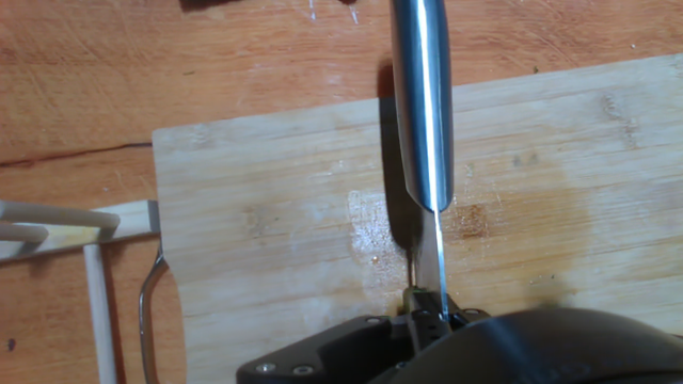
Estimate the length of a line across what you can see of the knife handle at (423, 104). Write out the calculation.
Real size: about 2.1 cm
Endpoints: (397, 106), (450, 104)
Apparent size = sqrt((450 - 397)^2 + (106 - 104)^2) = 53 px
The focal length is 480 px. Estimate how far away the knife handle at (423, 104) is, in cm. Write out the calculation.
Depth = focal length * real size / apparent size = 480 * 2.1 / 53 = 19.0 cm
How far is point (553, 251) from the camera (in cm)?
26.9
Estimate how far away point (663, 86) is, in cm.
27.8
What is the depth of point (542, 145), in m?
0.276
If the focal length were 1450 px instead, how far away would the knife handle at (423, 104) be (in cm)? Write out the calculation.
Depth = focal length * real size / apparent size = 1450 * 2.1 / 53 = 57.5 cm
